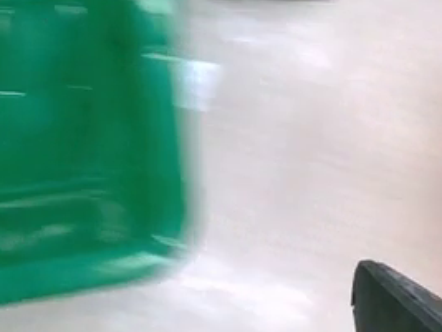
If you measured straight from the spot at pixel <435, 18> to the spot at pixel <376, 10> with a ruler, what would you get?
roughly 2.5 centimetres

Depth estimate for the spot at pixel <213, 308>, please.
roughly 27.2 centimetres

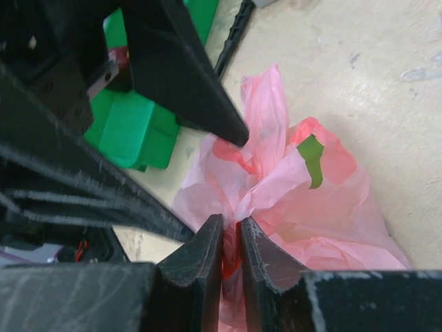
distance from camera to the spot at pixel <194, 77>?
roughly 14.9 centimetres

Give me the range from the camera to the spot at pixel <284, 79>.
roughly 34.9 centimetres

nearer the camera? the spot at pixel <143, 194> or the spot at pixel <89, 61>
the spot at pixel <143, 194>

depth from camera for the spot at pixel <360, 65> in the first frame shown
roughly 26.6 centimetres

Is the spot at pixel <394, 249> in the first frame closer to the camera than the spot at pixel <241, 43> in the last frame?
yes

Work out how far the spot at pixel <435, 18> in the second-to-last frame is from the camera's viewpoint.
roughly 27.0 centimetres

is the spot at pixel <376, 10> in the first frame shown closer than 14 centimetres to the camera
no

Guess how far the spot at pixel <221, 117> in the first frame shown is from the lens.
roughly 25.5 centimetres

